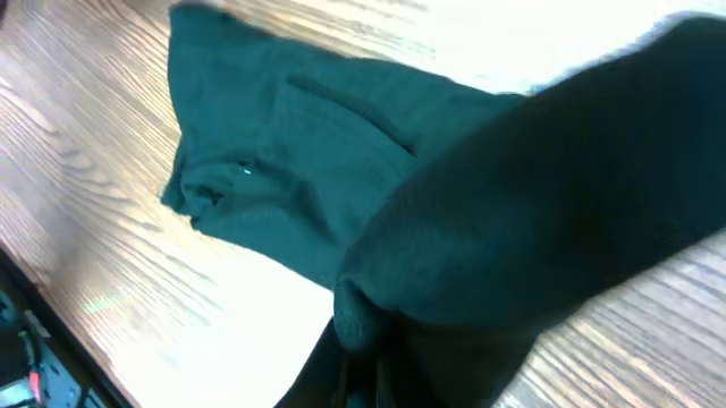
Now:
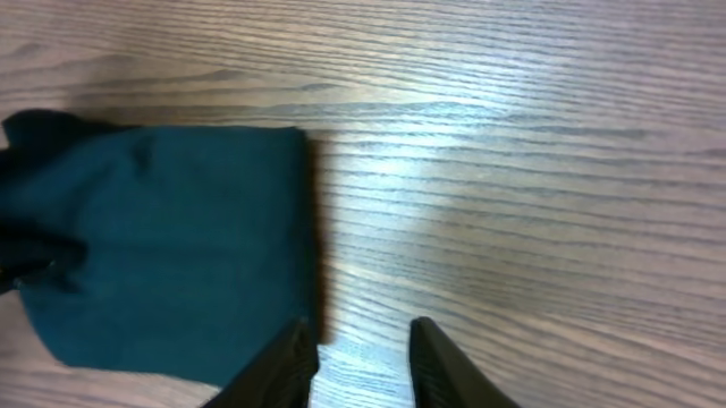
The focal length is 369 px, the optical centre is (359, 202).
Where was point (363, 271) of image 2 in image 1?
[592, 331]
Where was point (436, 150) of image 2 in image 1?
out of view
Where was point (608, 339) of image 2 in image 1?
out of view
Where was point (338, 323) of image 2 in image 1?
[527, 368]
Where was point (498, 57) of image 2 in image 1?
out of view
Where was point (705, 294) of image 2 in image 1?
out of view
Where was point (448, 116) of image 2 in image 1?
out of view
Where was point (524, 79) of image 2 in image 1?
out of view
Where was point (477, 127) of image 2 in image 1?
out of view
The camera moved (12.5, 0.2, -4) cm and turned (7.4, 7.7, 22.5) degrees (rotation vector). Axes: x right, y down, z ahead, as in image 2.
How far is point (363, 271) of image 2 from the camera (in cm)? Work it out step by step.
Match in image 1: (592, 331)
Lens distortion: small
With the camera's turn undone = (592, 331) rotated by (-7.4, -7.7, -22.5) degrees = (574, 285)
Disparity in x = 574 - 363 = 211 px
Pixels from centre = 574 - 359 = 215 px
Depth = (focal length * move right - pixels from centre * move ahead) / disparity = (369 * 12.5 - 215 * (-4)) / 211 = (4612.5 - (-860)) / 211 = 5472.5 / 211 = 25.9 cm
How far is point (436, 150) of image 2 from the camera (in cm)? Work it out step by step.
Match in image 1: out of view, so can't triangulate
Estimated depth ≈ 23.6 cm
